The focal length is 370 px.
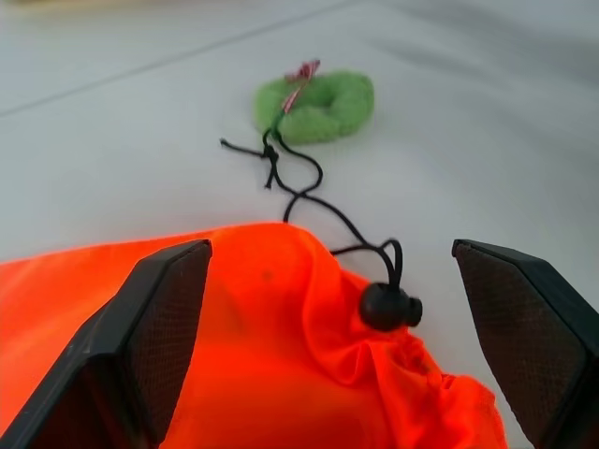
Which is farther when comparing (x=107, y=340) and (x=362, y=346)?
(x=362, y=346)

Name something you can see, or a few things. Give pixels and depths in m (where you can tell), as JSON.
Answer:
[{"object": "green tag", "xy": [318, 104], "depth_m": 0.241}, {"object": "orange pouch", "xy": [234, 364]}]

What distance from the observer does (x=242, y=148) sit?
0.733ft

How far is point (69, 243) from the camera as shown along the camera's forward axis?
175 mm

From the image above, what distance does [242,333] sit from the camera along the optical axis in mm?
146

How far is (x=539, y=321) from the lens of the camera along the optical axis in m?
0.068

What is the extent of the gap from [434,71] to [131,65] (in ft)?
0.755

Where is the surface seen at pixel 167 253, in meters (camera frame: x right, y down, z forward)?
(-0.030, 0.006, 0.085)

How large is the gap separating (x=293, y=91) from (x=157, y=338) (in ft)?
0.669

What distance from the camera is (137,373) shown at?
0.061m

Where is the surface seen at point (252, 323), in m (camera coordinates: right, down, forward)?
(-0.019, 0.039, 0.149)

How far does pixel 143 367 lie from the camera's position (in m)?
0.063

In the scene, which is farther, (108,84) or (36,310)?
(108,84)

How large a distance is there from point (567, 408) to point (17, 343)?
0.599 ft

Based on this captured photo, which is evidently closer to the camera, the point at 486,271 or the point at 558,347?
the point at 558,347

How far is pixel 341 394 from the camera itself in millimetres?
134

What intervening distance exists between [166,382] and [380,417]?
88mm

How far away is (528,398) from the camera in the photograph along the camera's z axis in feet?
0.233
